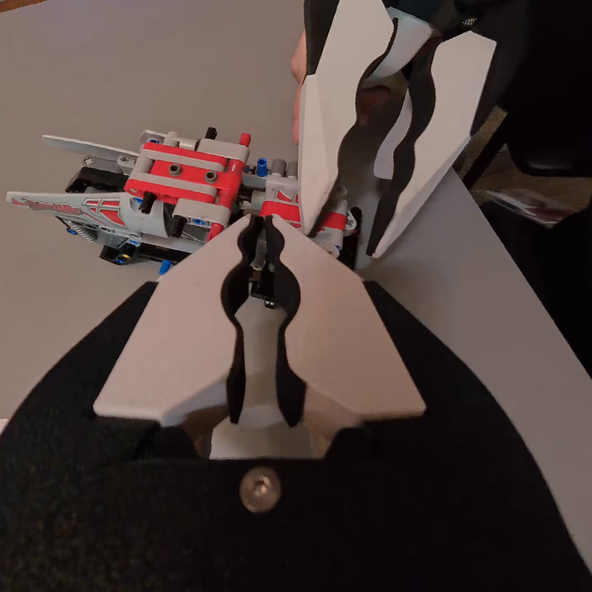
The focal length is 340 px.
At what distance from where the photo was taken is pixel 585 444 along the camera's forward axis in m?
0.192

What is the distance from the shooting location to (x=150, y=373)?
0.071 m

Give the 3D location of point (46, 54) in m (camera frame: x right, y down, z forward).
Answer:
(-0.248, -0.239, 0.285)

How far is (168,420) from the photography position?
0.211 feet

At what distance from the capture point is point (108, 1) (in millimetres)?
309

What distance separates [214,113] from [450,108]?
194 millimetres

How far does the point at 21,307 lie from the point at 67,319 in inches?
1.39

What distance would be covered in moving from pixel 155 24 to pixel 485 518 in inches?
16.65

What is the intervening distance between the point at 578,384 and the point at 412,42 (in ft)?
0.632

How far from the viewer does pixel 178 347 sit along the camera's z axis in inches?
3.02

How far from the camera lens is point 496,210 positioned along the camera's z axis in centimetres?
35.0

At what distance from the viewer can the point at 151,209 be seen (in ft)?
0.464

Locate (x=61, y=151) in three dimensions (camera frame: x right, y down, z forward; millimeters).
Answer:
(-195, -120, 249)

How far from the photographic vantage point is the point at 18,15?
0.999 ft

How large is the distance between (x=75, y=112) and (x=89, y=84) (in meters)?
0.035

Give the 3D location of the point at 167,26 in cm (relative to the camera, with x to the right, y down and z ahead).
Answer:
(-12.8, -26.8, 29.5)

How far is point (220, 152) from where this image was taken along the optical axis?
140mm

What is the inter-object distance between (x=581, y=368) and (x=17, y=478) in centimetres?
24.3
